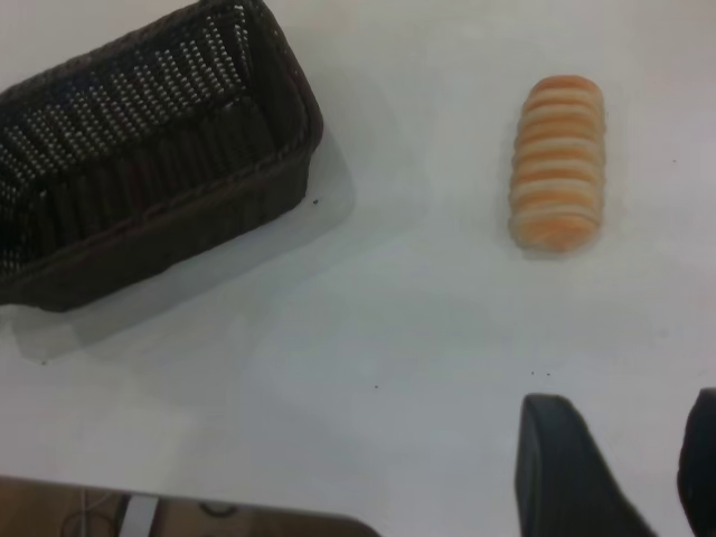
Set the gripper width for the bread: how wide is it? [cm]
6.3
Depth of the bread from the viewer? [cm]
47.6
